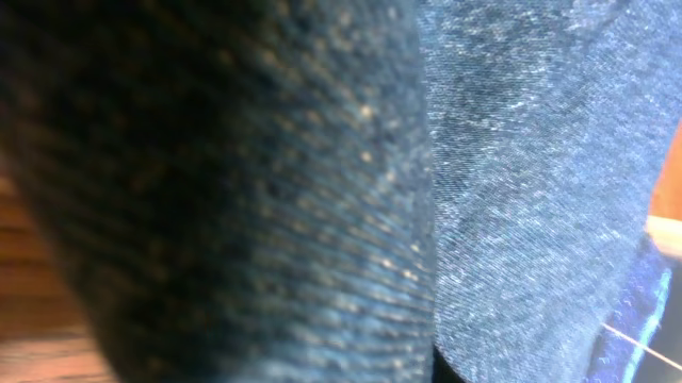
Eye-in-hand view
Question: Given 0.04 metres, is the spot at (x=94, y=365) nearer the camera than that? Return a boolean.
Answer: False

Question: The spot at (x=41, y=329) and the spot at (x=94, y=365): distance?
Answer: That's roughly 1.5 centimetres.

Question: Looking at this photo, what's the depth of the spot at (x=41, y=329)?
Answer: Around 7.5 centimetres.

